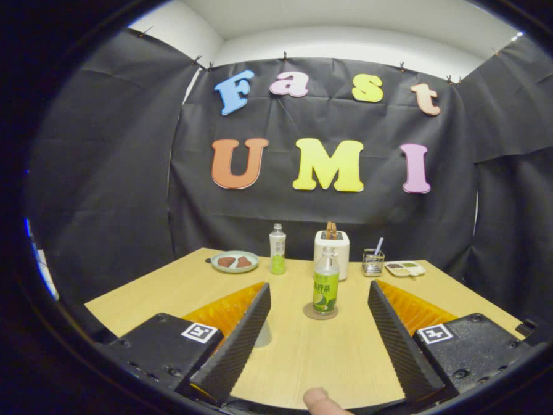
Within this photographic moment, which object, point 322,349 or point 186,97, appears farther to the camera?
point 186,97

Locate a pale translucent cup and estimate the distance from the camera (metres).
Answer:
[264, 336], 0.320 metres

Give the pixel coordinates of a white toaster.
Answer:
(332, 251)

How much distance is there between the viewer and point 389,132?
0.864 metres

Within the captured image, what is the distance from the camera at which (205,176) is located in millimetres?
1038

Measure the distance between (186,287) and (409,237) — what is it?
100.4 cm

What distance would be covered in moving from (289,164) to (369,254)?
24.07 inches

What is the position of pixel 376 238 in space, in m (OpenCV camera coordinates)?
(0.478, 0.180, 0.868)

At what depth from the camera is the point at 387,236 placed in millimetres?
854

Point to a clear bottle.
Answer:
(325, 285)

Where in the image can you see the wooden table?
[305, 362]

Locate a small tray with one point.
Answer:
(405, 268)

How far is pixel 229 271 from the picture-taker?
27.20 inches

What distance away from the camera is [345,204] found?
2.983ft

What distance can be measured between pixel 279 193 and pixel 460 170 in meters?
1.024

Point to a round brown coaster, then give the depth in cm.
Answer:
[310, 313], 43.5 cm

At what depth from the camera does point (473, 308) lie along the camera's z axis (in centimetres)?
25.9

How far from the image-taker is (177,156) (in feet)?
3.429

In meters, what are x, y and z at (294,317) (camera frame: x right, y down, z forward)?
(0.027, 0.312, 0.422)

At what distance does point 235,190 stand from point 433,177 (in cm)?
104.8

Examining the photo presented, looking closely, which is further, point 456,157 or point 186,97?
point 186,97

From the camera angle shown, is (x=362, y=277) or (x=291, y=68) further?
(x=291, y=68)

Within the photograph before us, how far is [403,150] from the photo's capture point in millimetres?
832
